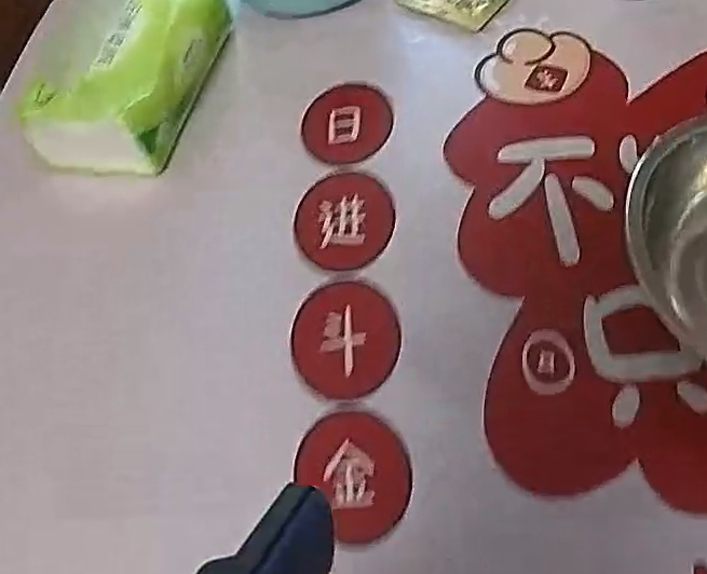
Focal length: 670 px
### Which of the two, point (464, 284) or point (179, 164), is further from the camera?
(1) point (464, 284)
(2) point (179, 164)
2

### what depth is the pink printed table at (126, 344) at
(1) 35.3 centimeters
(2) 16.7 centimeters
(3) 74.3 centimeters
1

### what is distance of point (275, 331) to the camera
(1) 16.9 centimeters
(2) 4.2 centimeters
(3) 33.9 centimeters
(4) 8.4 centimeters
3

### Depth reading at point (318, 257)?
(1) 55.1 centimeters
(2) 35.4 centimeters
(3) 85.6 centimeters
2

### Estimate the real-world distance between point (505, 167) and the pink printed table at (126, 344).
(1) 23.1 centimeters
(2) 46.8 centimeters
1

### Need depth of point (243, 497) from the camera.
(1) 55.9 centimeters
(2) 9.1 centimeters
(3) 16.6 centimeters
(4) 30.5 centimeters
4

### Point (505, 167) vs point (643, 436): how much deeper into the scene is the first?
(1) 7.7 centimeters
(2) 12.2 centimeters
1

